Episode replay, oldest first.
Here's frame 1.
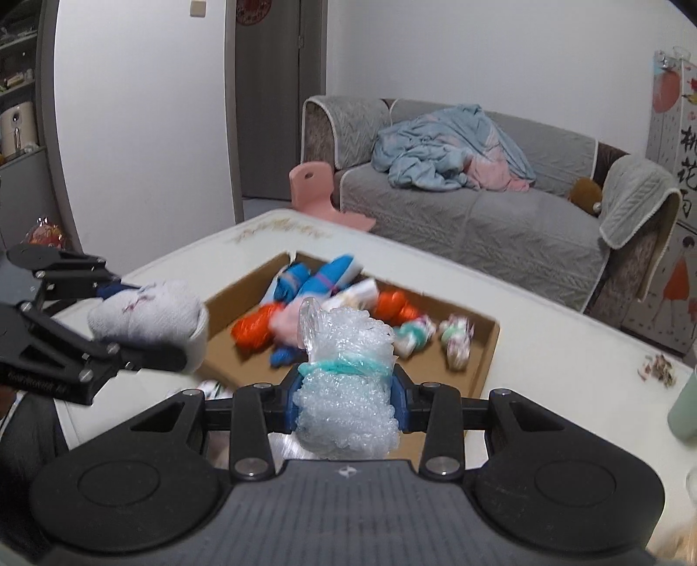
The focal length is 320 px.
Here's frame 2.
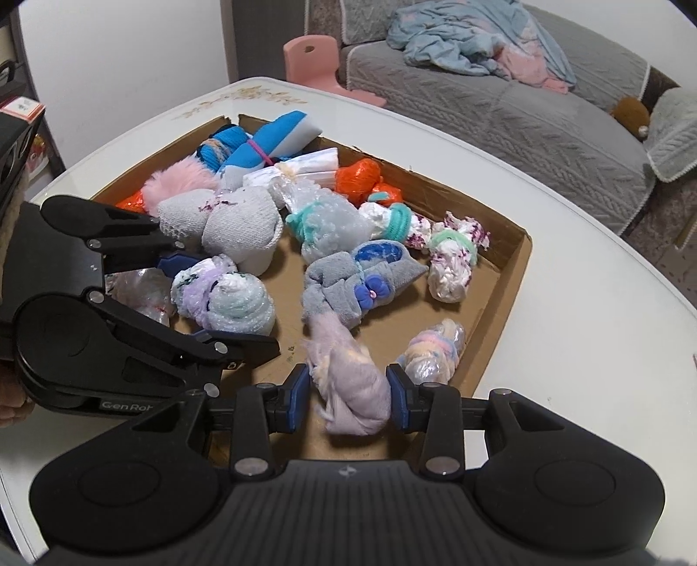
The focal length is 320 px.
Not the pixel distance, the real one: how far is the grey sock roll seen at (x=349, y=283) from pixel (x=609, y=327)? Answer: Roughly 0.209 metres.
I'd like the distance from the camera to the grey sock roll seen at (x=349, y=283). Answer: 0.159 metres or so.
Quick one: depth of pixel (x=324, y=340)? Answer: Roughly 0.134 metres from the viewpoint.
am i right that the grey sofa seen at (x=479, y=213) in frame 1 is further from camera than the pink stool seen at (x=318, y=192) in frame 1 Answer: No
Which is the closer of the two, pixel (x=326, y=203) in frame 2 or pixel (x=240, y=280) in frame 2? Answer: Pixel (x=240, y=280) in frame 2 is closest.
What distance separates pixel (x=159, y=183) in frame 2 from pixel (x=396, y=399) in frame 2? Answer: roughly 0.207 metres
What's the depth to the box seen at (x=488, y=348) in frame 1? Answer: Roughly 0.287 metres from the viewpoint.
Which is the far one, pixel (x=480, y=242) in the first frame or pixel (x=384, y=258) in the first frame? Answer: Pixel (x=480, y=242) in the first frame is further.
